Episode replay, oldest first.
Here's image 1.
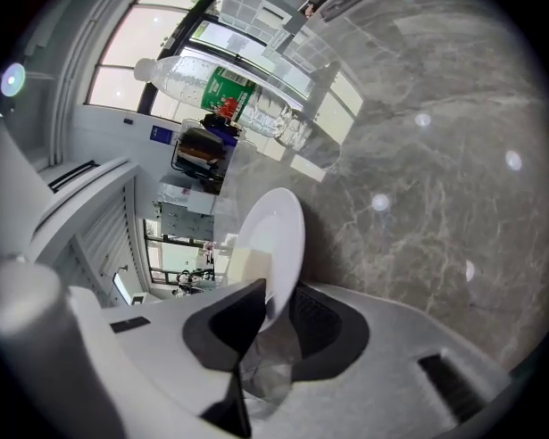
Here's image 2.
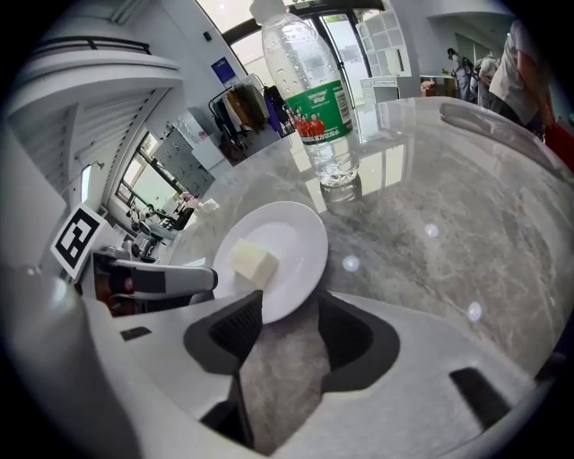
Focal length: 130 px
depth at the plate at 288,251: 0.148 m.
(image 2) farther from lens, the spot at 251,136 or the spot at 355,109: The spot at 251,136.
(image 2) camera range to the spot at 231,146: 2.292 m.
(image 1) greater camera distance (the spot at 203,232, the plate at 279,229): The spot at 203,232.
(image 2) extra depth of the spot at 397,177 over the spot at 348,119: 0.025 m.
